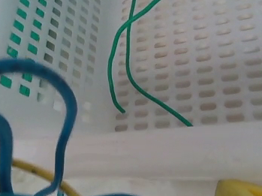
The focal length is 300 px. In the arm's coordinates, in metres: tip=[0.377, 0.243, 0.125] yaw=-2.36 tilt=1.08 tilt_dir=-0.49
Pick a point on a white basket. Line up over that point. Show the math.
White basket: pixel (246, 147)
Where the gripper would land: (99, 194)
Offset right in the image ~ 0.045 m
Offset up in the image ~ 0.009 m
Image right, in the arm's axes = (cos(yaw), sin(yaw)) = (cos(-2.36), sin(-2.36)) = (-0.710, -0.704)
Image up, in the arm's axes = (-sin(yaw), cos(yaw)) = (0.704, -0.710)
Move = offset right * image right + offset up * image up = 0.045 * (-0.710, -0.704) + 0.009 * (0.704, -0.710) = (-0.026, -0.038) m
Target = tip + move = (0.377, 0.243) + (-0.026, -0.038) = (0.351, 0.205) m
Distance to move = sqrt((-0.026)**2 + (-0.038)**2) = 0.046 m
Lined up to begin with (within 0.02 m)? 0.046 >= 0.02, so no
